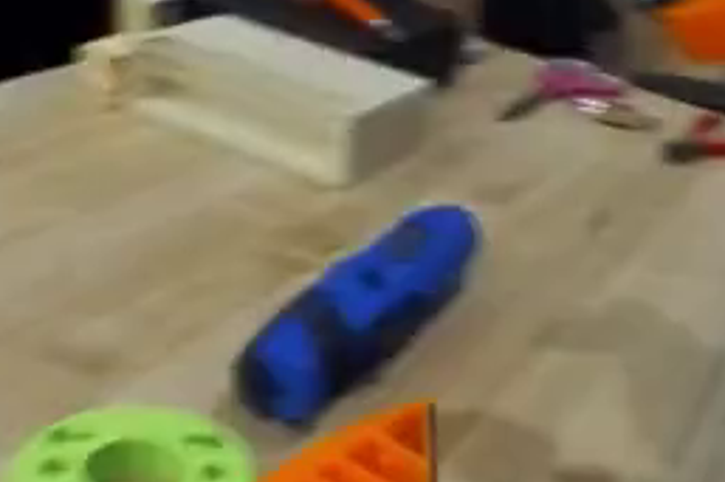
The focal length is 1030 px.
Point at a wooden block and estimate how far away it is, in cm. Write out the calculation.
Location: (314, 108)
Endpoints: (133, 51), (416, 145)
Apparent size = √((416 - 133)² + (145 - 51)²) = 298 px
Physical size ≈ 21.2 cm
Depth = focal length · physical size / apparent size = 1030 · 21.2 / 298 = 73.3 cm
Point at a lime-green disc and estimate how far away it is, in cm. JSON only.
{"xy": [119, 463], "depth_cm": 39.7}
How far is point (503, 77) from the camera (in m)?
0.956
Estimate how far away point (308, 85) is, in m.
0.692
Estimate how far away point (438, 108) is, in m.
0.848
